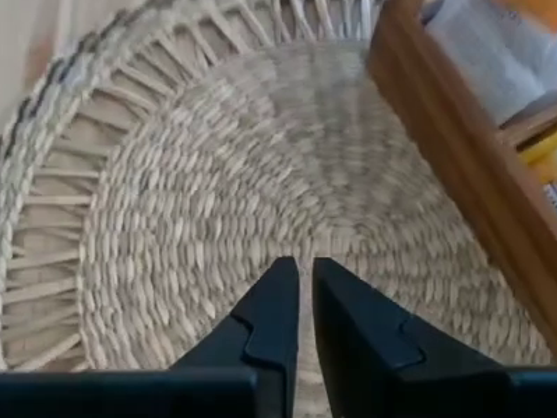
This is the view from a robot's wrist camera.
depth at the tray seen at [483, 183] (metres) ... 0.197
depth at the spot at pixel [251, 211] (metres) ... 0.223
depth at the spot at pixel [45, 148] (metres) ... 0.236
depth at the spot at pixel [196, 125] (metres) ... 0.240
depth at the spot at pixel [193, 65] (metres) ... 0.253
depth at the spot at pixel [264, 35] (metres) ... 0.257
